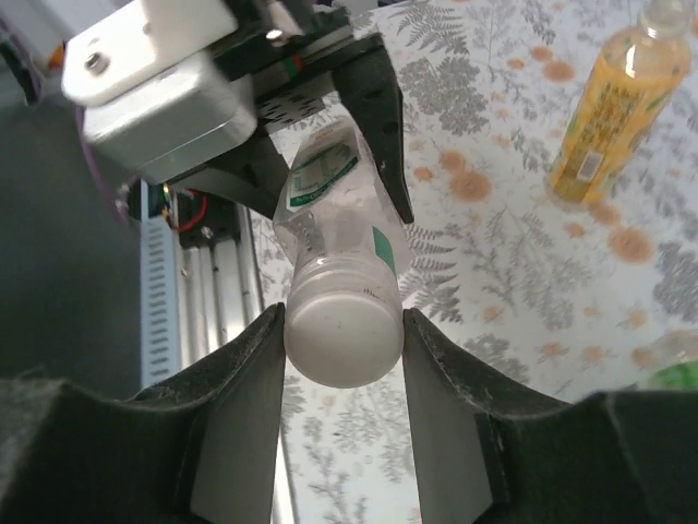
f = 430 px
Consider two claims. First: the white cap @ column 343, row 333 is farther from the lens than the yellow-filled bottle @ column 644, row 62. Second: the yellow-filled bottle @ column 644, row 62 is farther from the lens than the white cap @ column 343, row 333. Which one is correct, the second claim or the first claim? The second claim.
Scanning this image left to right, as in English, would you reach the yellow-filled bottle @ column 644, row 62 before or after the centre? After.
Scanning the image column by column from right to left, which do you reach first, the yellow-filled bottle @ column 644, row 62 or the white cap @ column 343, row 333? The yellow-filled bottle.
